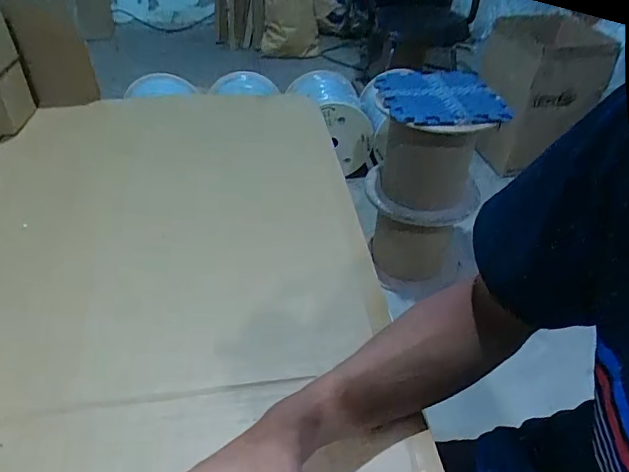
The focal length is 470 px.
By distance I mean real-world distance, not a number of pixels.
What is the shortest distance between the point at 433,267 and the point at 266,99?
0.903 meters

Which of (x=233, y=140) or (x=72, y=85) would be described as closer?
(x=72, y=85)

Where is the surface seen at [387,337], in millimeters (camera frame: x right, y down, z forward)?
(64, 89, 411)

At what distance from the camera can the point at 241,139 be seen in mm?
1028

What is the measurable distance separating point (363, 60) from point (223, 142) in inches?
69.67

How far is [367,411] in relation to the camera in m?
0.365

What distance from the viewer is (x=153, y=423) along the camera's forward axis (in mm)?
408

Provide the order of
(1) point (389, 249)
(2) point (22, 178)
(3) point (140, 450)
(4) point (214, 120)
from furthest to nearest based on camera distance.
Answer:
1. (1) point (389, 249)
2. (4) point (214, 120)
3. (2) point (22, 178)
4. (3) point (140, 450)

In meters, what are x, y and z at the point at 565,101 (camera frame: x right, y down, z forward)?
(0.964, -0.514, 1.789)

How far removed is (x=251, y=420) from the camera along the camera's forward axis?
0.417 metres

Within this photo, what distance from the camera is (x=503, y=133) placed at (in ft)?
5.805

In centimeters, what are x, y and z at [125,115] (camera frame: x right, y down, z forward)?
(-35.6, -22.6, 87.6)

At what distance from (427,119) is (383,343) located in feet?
2.866

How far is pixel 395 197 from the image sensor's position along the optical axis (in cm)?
137.4

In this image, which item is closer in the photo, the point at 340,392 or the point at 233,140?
the point at 340,392

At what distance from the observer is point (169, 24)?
2.294 metres

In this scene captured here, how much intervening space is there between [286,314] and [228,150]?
2.055 feet

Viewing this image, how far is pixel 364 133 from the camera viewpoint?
1936 millimetres

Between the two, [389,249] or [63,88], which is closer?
[63,88]

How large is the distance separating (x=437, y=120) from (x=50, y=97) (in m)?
0.855

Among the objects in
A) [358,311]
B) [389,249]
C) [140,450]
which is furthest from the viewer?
[389,249]

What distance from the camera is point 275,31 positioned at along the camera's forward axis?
8.007 ft

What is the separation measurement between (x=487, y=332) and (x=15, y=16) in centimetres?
78.6
